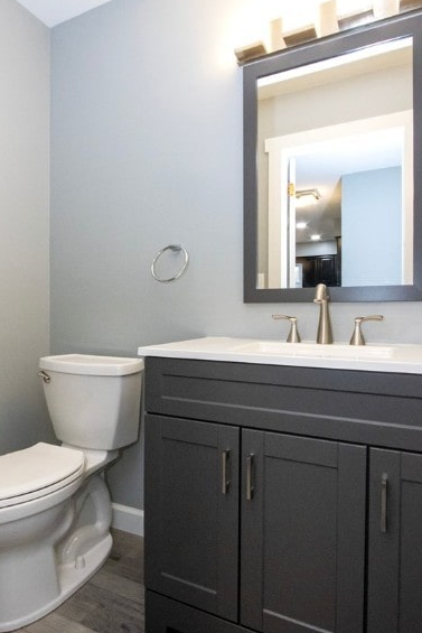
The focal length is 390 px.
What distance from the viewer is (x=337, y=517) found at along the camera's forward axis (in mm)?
977

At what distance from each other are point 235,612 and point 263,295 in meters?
1.01

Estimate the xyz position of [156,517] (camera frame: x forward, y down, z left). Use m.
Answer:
(1.20, 0.61, 0.17)

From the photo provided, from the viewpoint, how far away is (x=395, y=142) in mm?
1361

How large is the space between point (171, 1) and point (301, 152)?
93 cm

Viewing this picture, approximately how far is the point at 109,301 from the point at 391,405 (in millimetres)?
1349

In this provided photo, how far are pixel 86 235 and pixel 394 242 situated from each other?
1.38 metres

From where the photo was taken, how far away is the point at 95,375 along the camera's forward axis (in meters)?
1.55

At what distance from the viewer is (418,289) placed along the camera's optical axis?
1318 mm

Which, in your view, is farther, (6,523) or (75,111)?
(75,111)

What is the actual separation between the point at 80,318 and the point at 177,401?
100cm

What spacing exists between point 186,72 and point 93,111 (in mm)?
530

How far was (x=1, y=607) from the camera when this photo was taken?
48.8 inches

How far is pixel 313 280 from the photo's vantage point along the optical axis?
1.48m

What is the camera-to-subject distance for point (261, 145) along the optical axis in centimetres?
155

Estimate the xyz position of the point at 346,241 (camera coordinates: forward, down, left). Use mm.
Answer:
(1449, -272, -485)

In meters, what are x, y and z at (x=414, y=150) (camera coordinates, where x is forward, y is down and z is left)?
(1.32, -0.54, -0.66)

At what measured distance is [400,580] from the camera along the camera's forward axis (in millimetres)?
922

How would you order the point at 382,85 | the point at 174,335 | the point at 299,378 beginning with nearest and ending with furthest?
the point at 299,378, the point at 382,85, the point at 174,335

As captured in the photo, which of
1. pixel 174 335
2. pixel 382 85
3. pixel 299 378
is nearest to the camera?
pixel 299 378

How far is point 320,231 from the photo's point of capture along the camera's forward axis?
149cm

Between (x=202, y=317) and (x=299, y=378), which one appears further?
(x=202, y=317)

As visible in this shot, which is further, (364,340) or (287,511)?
(364,340)
